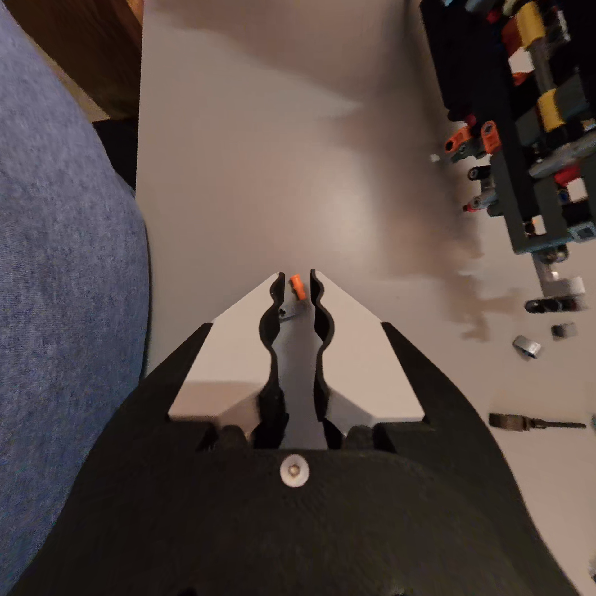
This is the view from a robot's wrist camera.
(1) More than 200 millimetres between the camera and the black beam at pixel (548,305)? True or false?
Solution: false
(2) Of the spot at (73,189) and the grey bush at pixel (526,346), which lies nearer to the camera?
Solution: the spot at (73,189)
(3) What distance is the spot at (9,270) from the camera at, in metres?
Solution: about 0.092 metres
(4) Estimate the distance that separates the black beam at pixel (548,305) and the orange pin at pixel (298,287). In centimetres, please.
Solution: about 13.1 centimetres
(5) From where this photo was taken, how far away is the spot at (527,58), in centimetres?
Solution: about 17.3 centimetres
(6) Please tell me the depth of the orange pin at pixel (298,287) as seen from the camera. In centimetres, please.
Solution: about 16.5 centimetres
